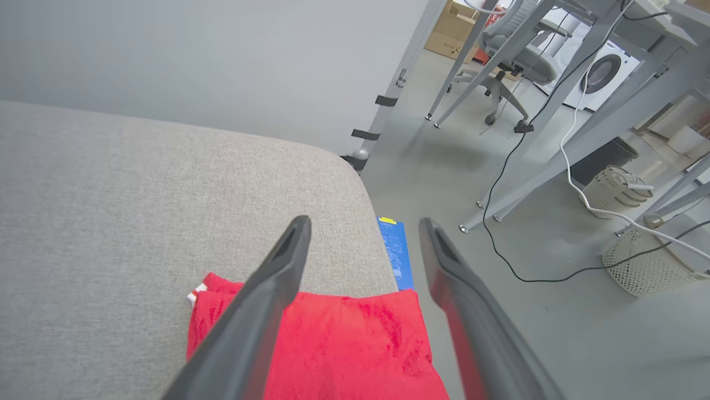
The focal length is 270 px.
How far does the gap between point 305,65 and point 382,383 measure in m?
0.509

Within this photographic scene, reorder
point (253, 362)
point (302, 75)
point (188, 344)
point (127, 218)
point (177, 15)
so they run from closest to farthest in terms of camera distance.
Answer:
1. point (253, 362)
2. point (188, 344)
3. point (127, 218)
4. point (177, 15)
5. point (302, 75)

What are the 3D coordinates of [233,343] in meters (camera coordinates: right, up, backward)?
(-0.027, -0.033, -0.061)

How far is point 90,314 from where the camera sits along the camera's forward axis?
0.181 m

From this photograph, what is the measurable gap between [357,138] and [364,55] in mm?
202

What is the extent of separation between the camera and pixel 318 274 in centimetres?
27.5

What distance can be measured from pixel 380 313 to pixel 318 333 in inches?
2.43

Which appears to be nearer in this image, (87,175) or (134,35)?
(87,175)

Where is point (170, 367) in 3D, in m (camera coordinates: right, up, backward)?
(-0.128, -0.117, -0.183)

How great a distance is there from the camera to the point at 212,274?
22.8cm

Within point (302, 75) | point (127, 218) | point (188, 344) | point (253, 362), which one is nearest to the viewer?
point (253, 362)

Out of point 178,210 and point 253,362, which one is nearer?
point 253,362

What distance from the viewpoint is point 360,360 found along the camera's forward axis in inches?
9.11

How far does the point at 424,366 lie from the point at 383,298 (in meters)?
0.067

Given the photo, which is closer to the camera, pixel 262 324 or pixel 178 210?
pixel 262 324

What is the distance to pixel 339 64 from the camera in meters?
0.520

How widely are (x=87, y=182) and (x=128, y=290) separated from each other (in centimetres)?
11.4

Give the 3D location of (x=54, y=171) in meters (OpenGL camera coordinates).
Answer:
(-0.267, 0.024, -0.227)

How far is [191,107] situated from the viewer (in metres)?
0.536

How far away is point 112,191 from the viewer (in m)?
0.239

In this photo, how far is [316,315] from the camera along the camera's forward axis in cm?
24.5

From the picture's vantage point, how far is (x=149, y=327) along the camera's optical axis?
191mm

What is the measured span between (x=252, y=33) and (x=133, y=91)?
0.834ft
